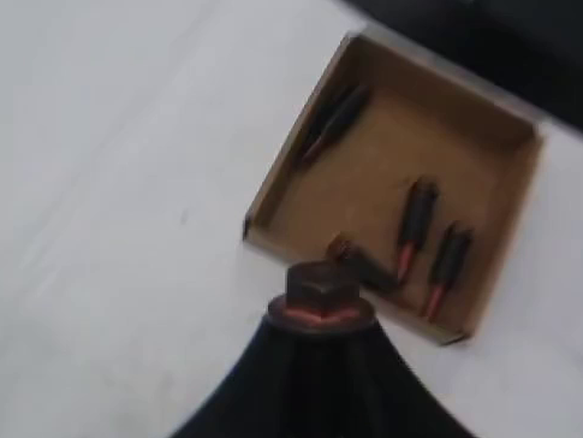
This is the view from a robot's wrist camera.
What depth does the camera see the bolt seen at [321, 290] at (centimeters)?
about 10.4 centimeters
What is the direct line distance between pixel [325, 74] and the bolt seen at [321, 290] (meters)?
about 0.301 meters
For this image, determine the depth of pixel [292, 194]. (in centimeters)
about 39.9 centimeters
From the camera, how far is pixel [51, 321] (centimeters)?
about 35.7 centimeters
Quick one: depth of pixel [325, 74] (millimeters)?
about 385 millimeters
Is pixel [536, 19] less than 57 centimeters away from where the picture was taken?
no
